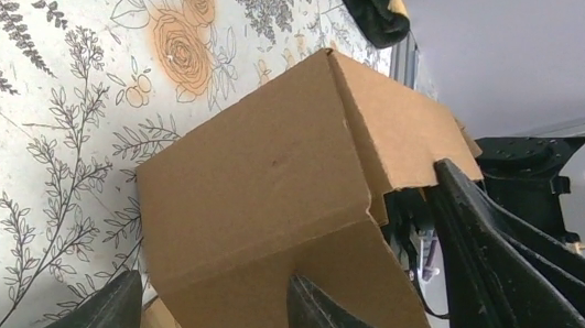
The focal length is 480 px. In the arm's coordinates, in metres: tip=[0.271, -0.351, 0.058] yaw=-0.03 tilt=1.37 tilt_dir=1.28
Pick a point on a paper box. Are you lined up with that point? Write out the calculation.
Paper box: at (264, 189)
Where the gripper would land, going straight down: (217, 282)
Gap right in the picture ≈ 0.000 m
Gap up in the picture ≈ 0.027 m
Picture right, in the arm's axes = (cos(yaw), sin(yaw)) = (cos(-0.03), sin(-0.03)) = (1.000, -0.030)
Picture up, in the arm's axes = (-sin(yaw), cos(yaw)) = (0.030, 1.000)
Move = gap right × picture right + gap up × picture up = 0.000 × (1.000, -0.030) + 0.027 × (0.030, 1.000) = (0.001, 0.027) m
Goal = tip + move = (0.271, -0.351) + (0.001, 0.027) = (0.272, -0.324) m
Distance to move = √(0.001² + 0.027²) = 0.027 m
Lined up (within 0.02 m)? 0.027 ≥ 0.02, so no
